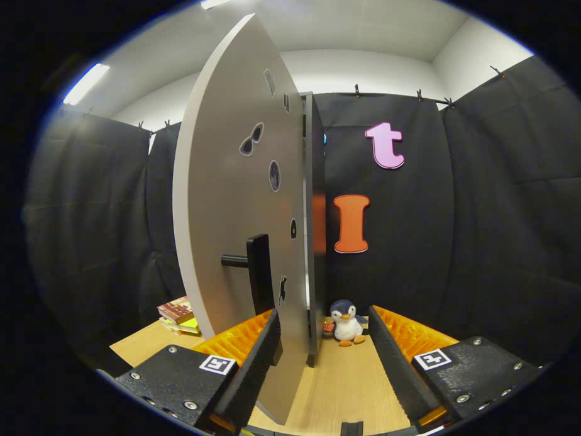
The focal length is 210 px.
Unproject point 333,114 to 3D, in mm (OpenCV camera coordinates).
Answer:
(199, -618, 923)

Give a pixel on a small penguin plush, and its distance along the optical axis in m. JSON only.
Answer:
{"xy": [347, 322], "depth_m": 0.667}

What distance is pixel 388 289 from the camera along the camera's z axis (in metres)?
0.85

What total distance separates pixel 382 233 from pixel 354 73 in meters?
1.21

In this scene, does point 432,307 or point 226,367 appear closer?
point 226,367

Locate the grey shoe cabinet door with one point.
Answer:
(235, 199)

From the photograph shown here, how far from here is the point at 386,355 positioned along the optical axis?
81mm

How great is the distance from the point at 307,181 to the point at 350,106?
774 mm

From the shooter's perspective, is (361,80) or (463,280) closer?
(463,280)

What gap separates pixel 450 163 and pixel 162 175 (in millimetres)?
1662

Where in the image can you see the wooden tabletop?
[348, 388]

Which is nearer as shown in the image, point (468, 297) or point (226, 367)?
point (226, 367)

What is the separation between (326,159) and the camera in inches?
37.04

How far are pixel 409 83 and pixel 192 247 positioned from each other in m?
1.52

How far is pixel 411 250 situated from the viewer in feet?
2.66

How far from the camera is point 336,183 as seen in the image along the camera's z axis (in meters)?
0.93

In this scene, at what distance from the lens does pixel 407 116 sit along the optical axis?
0.80m

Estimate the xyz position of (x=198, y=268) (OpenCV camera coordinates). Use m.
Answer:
(-0.061, 0.037, 0.121)

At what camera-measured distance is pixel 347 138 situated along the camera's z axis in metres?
0.90

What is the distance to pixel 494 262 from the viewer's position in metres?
0.54
